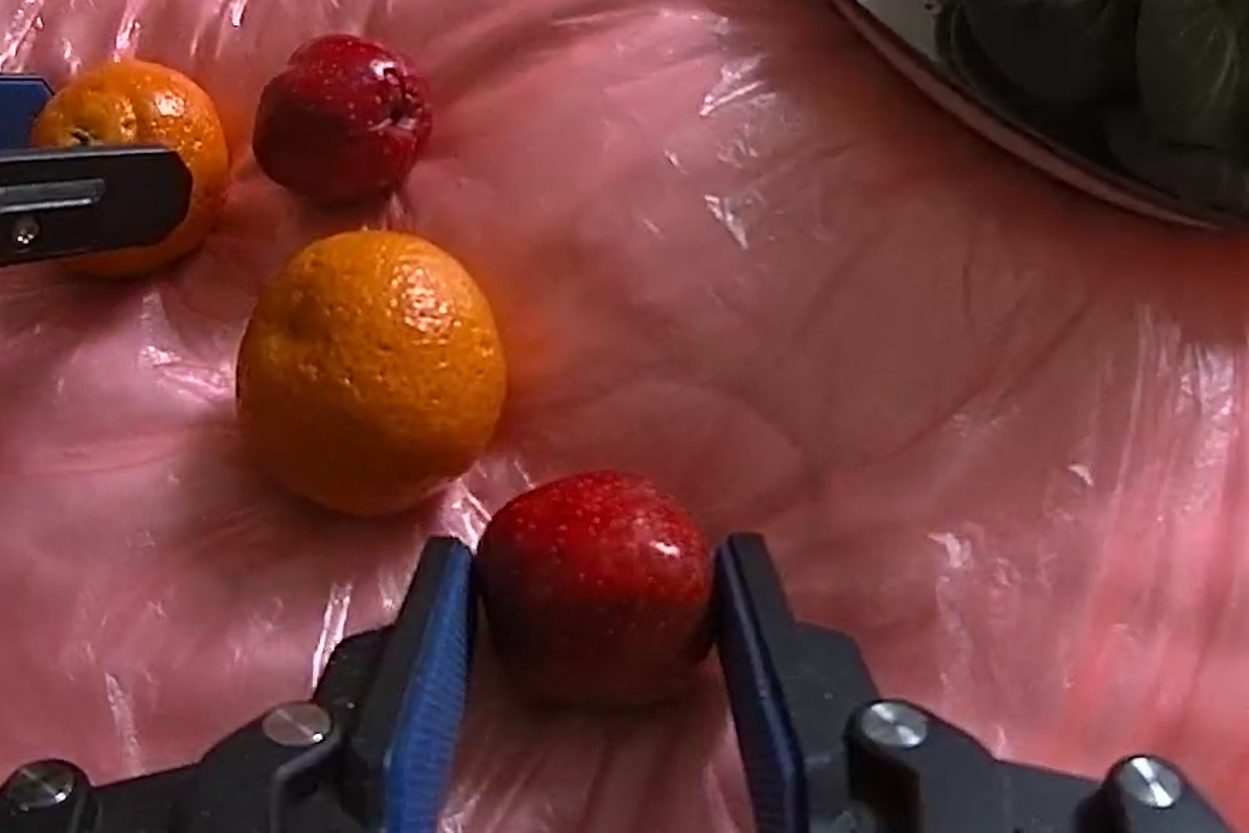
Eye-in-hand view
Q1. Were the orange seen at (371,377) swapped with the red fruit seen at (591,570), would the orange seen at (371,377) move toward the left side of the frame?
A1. no

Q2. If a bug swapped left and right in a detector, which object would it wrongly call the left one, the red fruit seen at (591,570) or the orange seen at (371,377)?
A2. the red fruit

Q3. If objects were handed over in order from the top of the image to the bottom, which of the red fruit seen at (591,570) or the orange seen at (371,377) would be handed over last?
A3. the red fruit

